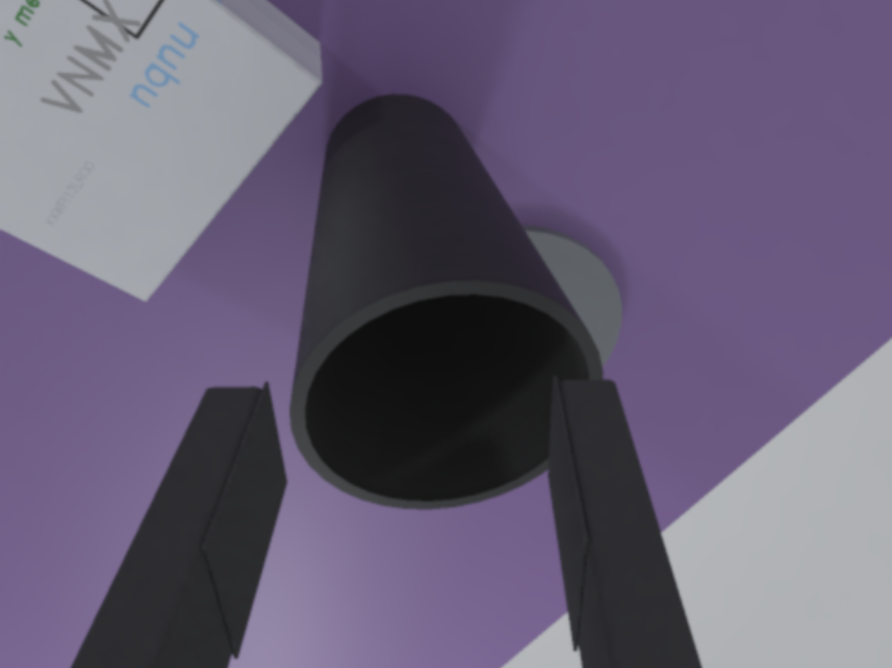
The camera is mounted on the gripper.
Measured against the claw, the box @ [138, 113] lies left.
Along where the gripper points, the separation between its tips and the cup @ [437, 361] is 6 centimeters.
Measured left/right from the fingertips, the point at [634, 94] sits 6 centimeters to the right.
In the pointing direction, the distance still to close between the jaws and the box @ [138, 113] is 8 centimeters.
Taken left-right from the claw, the point at [526, 575] is located 4 centimeters to the right.
